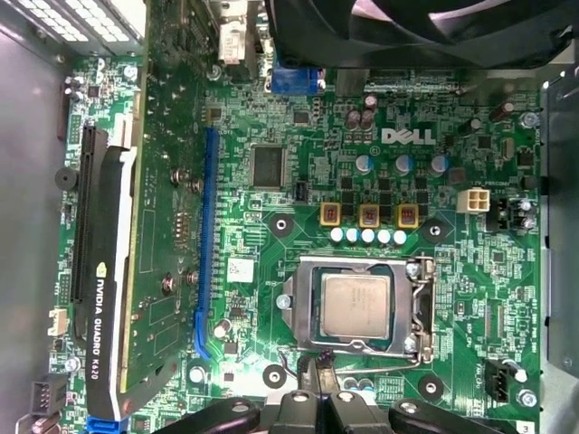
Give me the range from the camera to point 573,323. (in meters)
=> About 0.160 m from the camera.
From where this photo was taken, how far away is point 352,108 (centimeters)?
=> Maybe 18.1 cm.
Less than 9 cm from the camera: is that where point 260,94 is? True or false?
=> false
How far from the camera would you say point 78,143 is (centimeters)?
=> Around 19.1 cm.
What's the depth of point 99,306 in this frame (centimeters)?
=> The camera is 11.2 cm from point 99,306.
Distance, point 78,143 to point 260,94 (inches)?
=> Just about 4.0 in.
